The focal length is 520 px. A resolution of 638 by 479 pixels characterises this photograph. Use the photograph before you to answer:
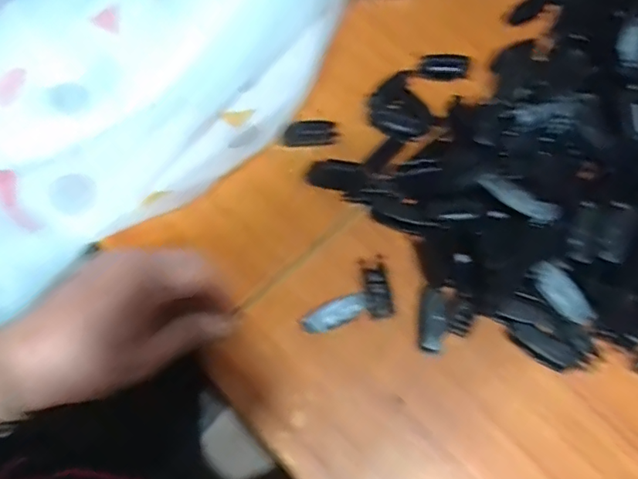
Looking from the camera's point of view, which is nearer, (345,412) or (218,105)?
(345,412)

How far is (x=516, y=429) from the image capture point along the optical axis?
351 millimetres

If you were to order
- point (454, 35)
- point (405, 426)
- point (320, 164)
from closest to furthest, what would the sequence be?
point (405, 426), point (320, 164), point (454, 35)

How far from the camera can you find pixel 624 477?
13.43 inches

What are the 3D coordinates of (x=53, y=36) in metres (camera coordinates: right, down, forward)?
(-0.212, -0.162, 0.419)

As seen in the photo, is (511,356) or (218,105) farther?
(218,105)

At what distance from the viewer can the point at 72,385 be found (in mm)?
283

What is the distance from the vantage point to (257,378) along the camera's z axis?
1.179ft

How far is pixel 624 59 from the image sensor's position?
0.439 metres

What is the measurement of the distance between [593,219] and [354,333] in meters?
0.195

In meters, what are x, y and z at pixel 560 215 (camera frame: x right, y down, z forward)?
(0.178, -0.017, 0.387)

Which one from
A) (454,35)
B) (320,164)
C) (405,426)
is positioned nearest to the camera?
(405,426)

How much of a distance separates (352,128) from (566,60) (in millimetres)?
194

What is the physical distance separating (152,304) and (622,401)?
0.318m

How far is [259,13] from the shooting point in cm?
44.9

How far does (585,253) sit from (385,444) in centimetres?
19.6

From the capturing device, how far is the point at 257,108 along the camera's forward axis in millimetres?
468

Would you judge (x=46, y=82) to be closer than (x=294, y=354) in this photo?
No

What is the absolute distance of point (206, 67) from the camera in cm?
43.6

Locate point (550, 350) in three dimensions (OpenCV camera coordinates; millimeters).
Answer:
(163, 78, 371)

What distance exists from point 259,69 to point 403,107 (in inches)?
5.15

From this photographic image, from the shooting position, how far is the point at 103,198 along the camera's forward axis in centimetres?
40.8
